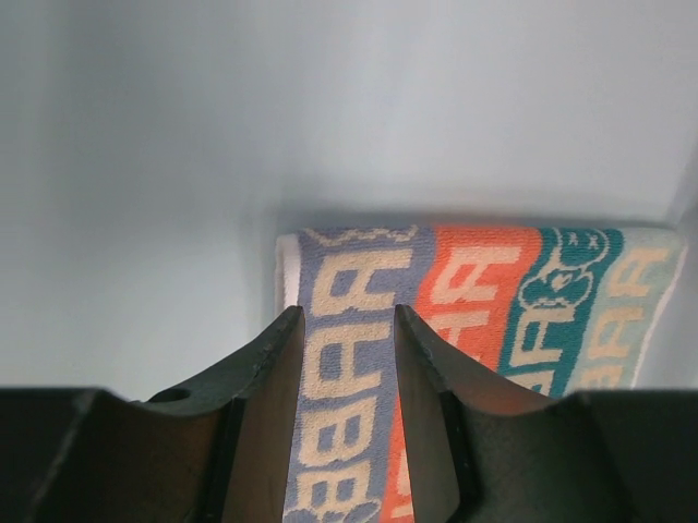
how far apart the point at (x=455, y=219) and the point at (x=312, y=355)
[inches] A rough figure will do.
4 inches

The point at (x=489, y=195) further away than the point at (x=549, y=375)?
nope

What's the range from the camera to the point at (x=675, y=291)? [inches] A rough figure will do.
11 inches

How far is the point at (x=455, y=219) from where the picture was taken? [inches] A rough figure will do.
8 inches

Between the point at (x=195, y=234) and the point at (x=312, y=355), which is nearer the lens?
the point at (x=195, y=234)

